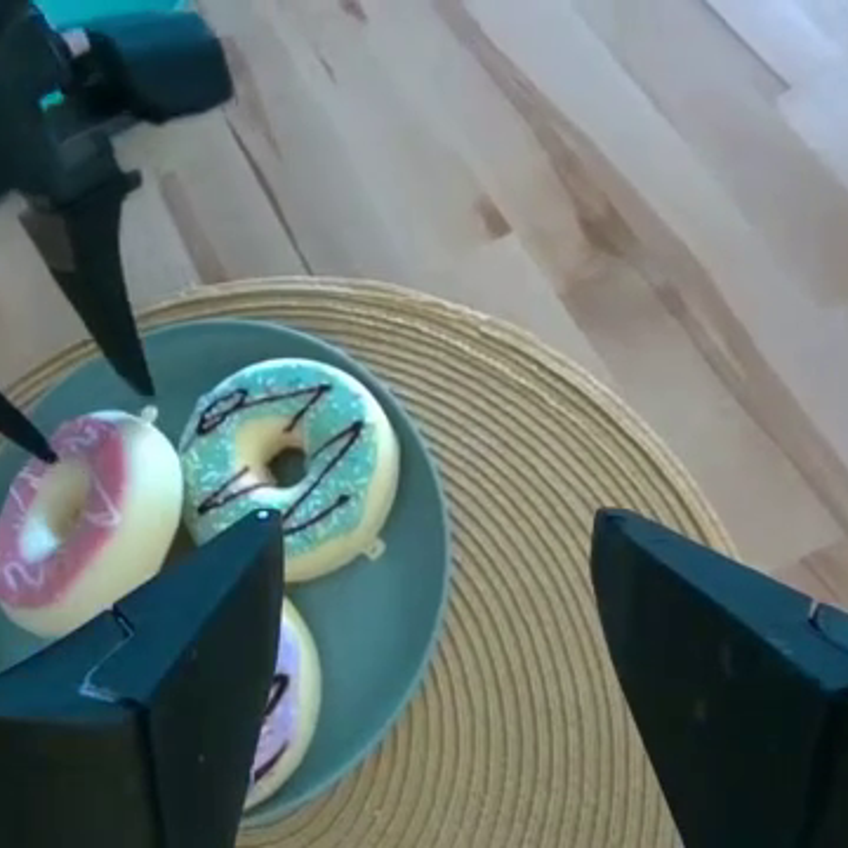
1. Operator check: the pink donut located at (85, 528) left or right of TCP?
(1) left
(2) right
(1)
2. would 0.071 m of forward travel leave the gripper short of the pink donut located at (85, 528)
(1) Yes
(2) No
(1)
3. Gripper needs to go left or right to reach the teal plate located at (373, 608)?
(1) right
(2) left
(2)
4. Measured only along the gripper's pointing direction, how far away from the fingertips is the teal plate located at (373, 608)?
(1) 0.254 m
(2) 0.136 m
(2)
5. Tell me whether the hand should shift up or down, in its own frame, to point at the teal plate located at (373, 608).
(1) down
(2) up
(1)
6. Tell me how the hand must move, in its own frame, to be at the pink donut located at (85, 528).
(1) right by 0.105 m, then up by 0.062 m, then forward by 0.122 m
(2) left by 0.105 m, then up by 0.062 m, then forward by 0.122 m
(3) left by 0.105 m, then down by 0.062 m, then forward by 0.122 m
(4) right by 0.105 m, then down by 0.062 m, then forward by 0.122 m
(3)
